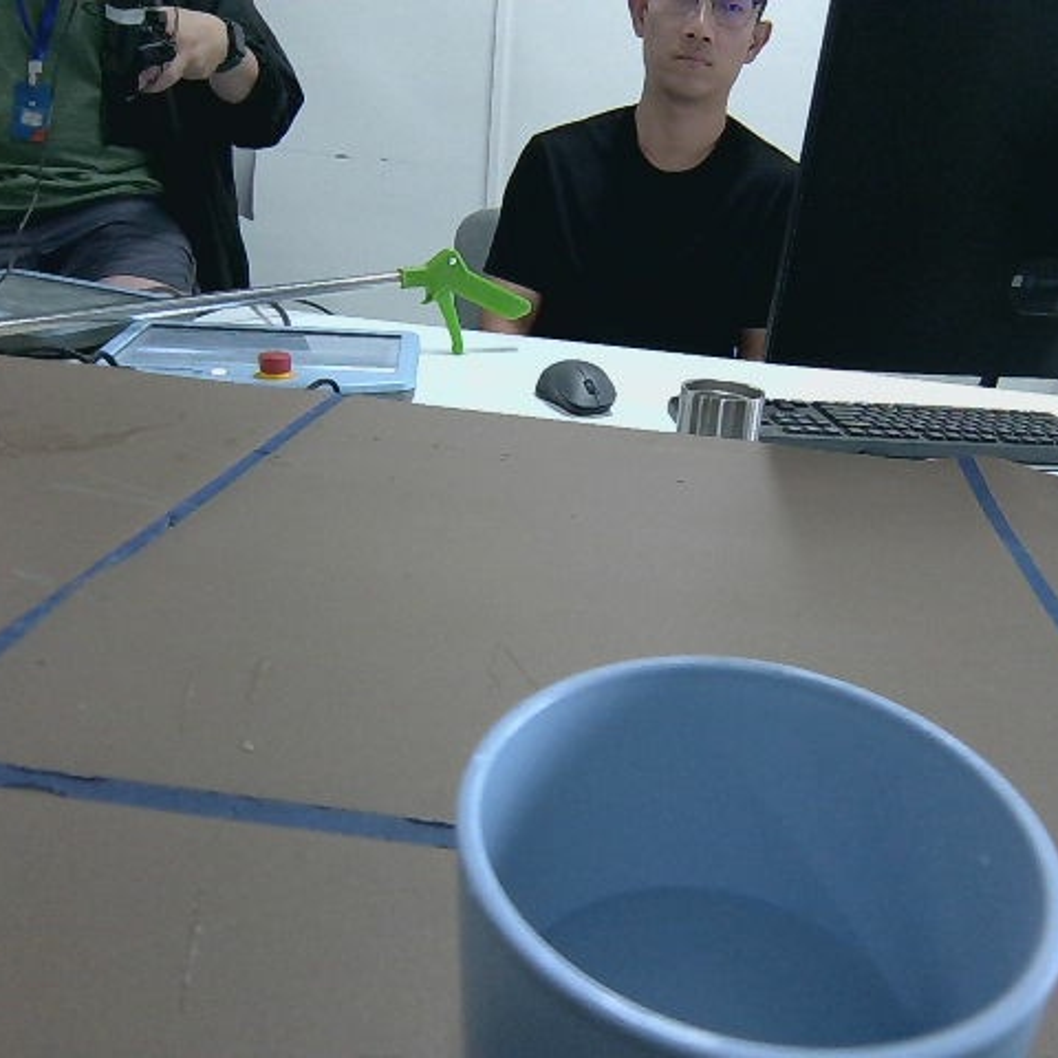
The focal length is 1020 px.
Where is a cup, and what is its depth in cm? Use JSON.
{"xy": [735, 858], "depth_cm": 17.9}
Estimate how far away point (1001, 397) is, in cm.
121.7
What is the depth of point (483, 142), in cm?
243.3
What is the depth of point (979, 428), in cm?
106.6
